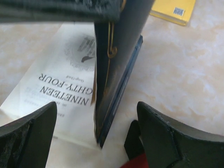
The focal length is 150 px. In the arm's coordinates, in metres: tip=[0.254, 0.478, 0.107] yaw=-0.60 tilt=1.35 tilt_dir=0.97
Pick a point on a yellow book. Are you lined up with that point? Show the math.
Yellow book: pixel (173, 10)
Going straight down, the gripper lands at: (97, 105)
Offset right in the image ≈ 0.152 m
Offset up in the image ≈ 0.228 m
Image right, in the arm's axes = (cos(yaw), sin(yaw)) = (cos(-0.60), sin(-0.60)) = (0.825, -0.565)
Image up, in the arm's axes = (-sin(yaw), cos(yaw)) = (0.565, 0.825)
Move = offset right · image right + offset up · image up = 0.152 · (0.825, -0.565) + 0.228 · (0.565, 0.825) = (0.254, 0.102) m
Goal = tip + move = (0.254, 0.478) + (0.254, 0.102) = (0.508, 0.580) m
Distance to move = √(0.254² + 0.102²) = 0.274 m
Lined up (within 0.02 m)? 0.274 ≥ 0.02, so no
